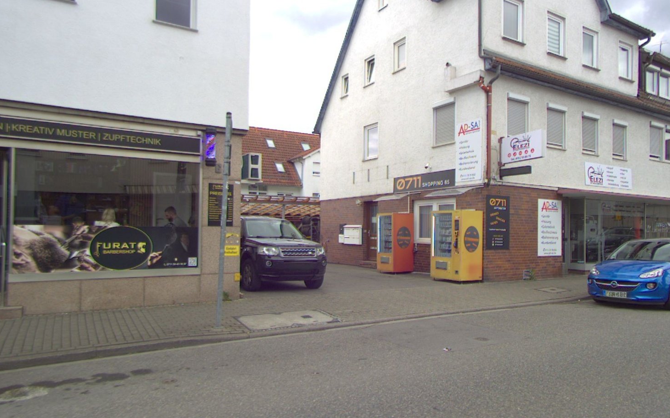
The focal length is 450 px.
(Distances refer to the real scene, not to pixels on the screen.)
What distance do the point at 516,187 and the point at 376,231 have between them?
4.68 metres

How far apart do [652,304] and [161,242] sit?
1023 cm

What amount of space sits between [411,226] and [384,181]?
213 cm

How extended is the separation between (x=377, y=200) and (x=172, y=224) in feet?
31.7

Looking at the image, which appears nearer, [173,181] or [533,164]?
[173,181]

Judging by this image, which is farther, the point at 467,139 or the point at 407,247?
the point at 407,247

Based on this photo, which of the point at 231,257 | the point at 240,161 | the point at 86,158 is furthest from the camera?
the point at 86,158

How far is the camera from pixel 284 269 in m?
9.81

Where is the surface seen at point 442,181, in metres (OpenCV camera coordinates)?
(3.32, -0.82, 13.91)

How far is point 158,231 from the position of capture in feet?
27.1

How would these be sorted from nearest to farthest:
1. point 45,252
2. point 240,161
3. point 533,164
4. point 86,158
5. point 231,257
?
point 45,252 → point 231,257 → point 240,161 → point 86,158 → point 533,164

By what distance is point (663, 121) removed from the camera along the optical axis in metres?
18.2

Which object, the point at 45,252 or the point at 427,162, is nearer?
the point at 45,252

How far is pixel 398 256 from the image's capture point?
14.9m

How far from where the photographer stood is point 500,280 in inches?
495

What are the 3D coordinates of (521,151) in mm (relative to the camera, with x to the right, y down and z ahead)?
(5038, -1477, 12159)

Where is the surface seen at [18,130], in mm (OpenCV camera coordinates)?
(-4970, -1187, 7147)

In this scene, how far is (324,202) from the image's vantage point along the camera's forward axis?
67.4 ft

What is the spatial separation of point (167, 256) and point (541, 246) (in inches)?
436

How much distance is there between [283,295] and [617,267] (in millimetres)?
7258

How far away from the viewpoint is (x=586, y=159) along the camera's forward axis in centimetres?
1534

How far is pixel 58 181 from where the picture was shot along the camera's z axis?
11554 millimetres

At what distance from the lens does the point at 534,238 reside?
13.8 metres
